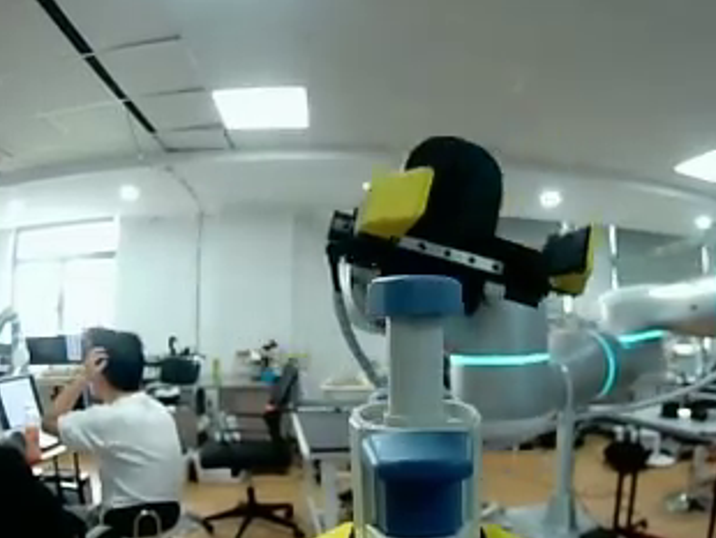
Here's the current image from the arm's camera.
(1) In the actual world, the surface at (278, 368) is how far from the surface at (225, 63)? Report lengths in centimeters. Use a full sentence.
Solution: distance from the surface at (278, 368) to the surface at (225, 63) is roughly 251.0 cm
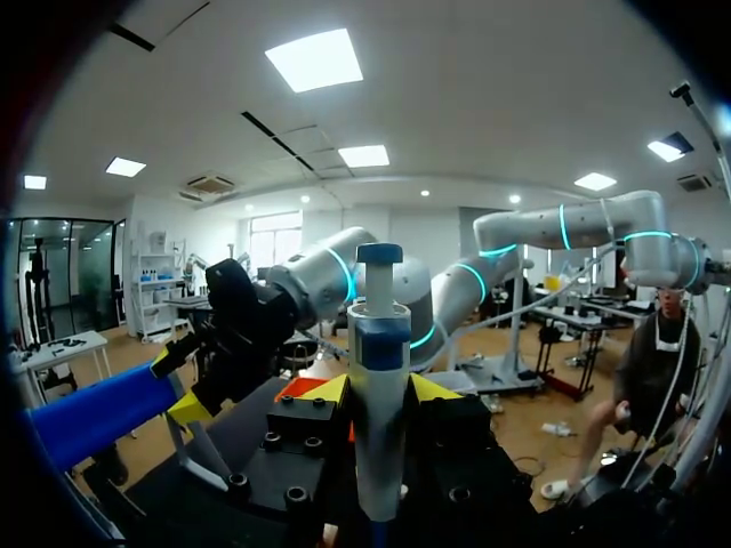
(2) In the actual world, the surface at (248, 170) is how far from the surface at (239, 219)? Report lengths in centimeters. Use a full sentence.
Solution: distance from the surface at (248, 170) to the surface at (239, 219) is roughly 314.2 cm
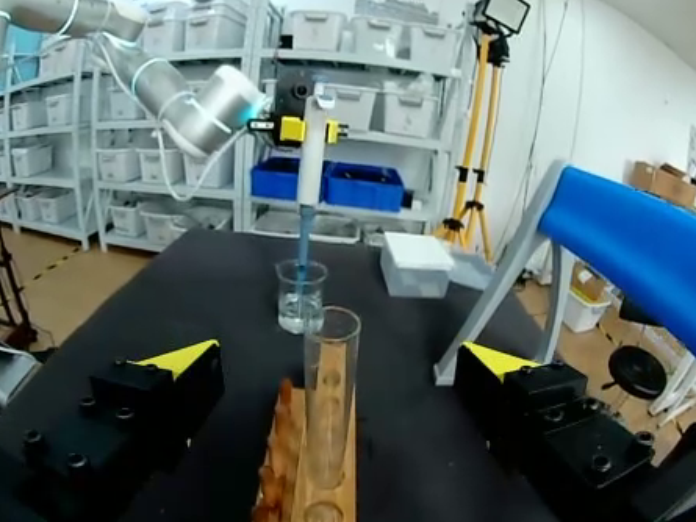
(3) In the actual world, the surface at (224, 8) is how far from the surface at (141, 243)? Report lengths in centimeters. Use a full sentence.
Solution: distance from the surface at (224, 8) to the surface at (141, 243) is roughly 163.0 cm
